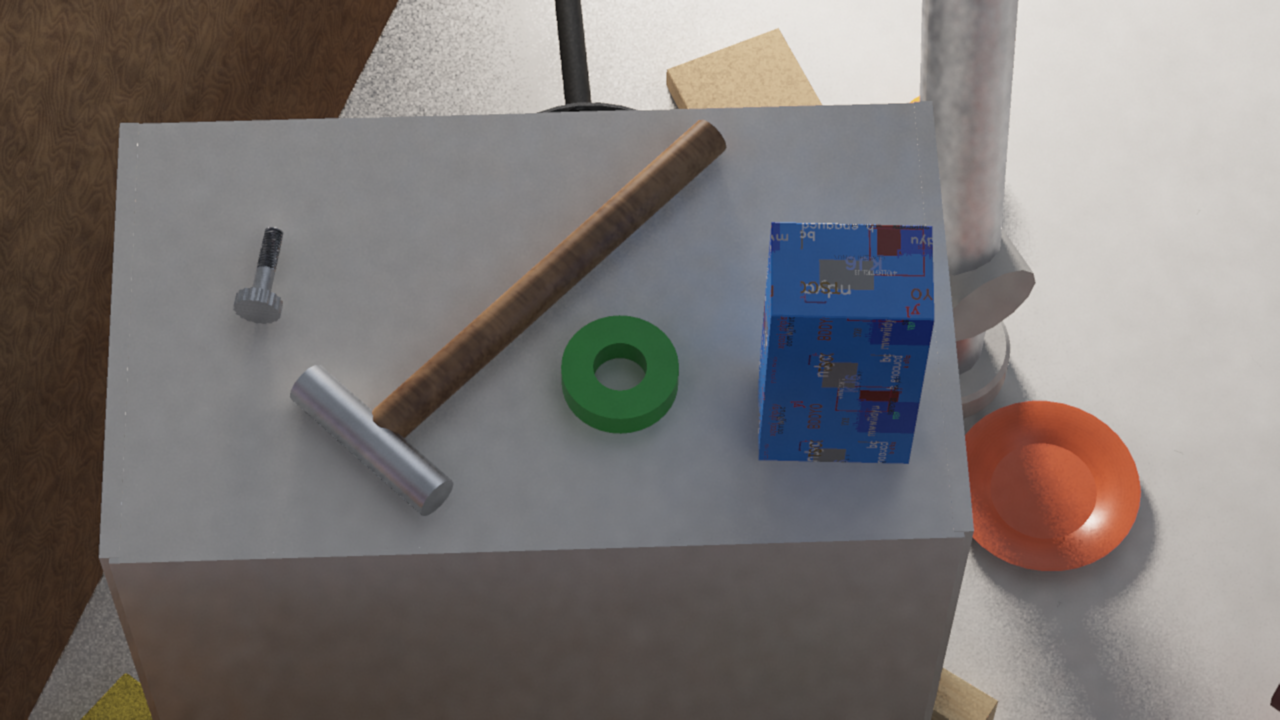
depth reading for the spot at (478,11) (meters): 2.75
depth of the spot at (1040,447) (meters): 2.54
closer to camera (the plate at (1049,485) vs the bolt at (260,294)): bolt
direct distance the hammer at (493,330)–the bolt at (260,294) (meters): 0.14
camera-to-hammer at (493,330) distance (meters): 1.90
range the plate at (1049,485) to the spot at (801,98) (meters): 0.40
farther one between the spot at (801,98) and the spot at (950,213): spot at (801,98)
